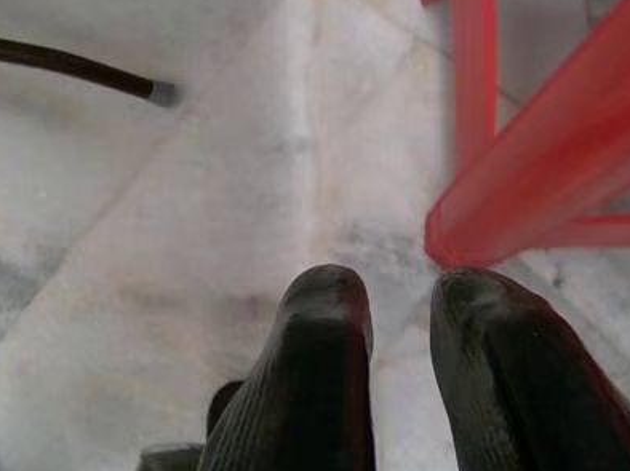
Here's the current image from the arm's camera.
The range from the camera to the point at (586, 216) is 50.9 cm.
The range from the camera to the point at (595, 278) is 67.9 cm.
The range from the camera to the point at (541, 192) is 45.7 cm.
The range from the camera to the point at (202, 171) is 68.2 cm.
